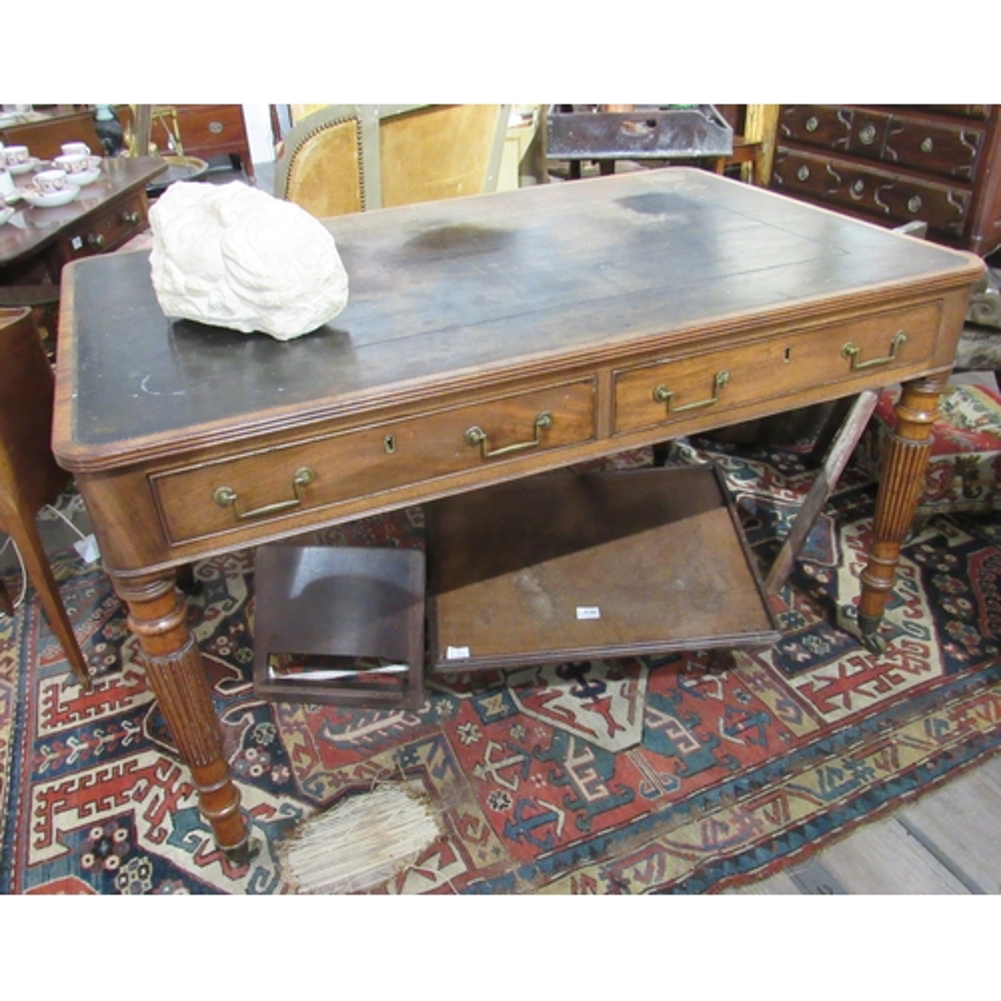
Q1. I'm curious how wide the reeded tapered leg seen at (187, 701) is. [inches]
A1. Probably around 3.0 in.

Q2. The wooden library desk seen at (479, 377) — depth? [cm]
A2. 173.4 cm, roughly.

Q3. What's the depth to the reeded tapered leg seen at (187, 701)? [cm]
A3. The reeded tapered leg seen at (187, 701) sits about 183.8 cm away.

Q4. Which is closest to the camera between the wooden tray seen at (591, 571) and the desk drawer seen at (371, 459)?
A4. Looks like the desk drawer.

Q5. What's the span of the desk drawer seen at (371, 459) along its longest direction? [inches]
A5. Somewhere around 24.4 in.

